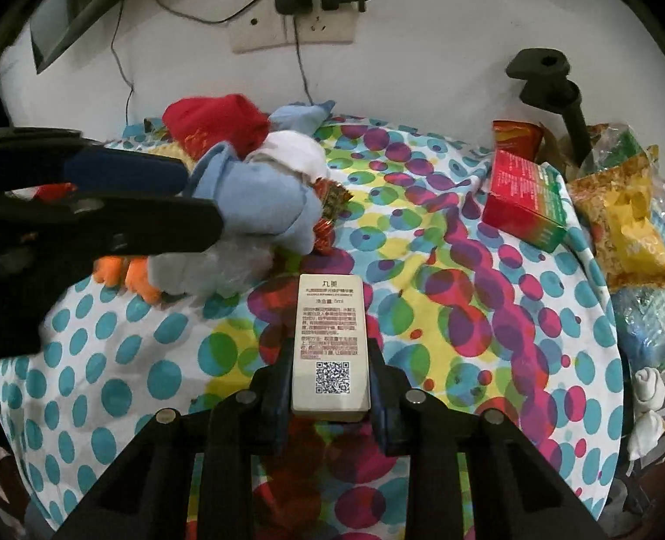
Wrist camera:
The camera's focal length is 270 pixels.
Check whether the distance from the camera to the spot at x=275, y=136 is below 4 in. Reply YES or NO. NO
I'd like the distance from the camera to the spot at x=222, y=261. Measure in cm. 13.2 cm
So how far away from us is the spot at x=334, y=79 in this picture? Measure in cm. 28.8 cm
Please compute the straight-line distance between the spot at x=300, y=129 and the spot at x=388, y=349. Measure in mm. 240 mm
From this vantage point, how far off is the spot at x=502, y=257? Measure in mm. 172 mm
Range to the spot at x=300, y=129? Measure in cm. 26.0 cm
